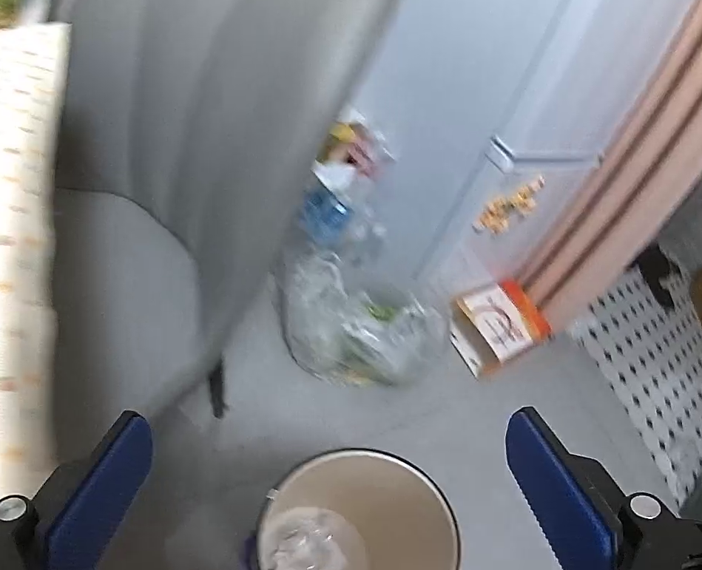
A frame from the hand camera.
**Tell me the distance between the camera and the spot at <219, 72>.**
About 48.5 cm

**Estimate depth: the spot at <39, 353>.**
About 19.0 cm

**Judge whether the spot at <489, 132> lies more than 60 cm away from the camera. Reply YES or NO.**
YES

